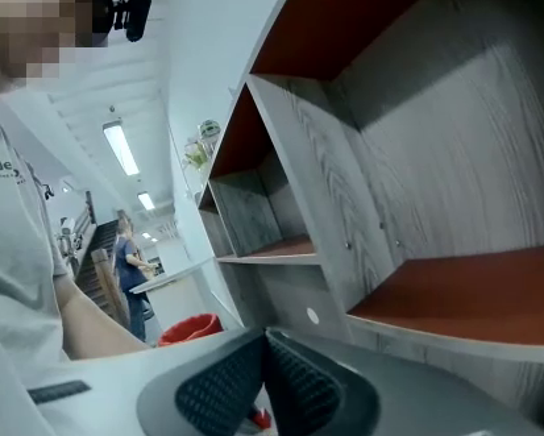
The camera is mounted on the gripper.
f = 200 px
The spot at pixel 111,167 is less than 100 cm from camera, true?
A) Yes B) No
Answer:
B)
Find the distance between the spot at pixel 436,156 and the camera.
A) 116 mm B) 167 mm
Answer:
B)
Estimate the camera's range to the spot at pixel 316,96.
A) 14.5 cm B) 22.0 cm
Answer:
B)
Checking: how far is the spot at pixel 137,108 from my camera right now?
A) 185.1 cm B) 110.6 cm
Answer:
A)
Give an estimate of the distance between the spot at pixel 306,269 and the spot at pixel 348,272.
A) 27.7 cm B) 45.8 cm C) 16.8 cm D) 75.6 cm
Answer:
A)
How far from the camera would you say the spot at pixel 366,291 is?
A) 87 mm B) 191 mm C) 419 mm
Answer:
B)
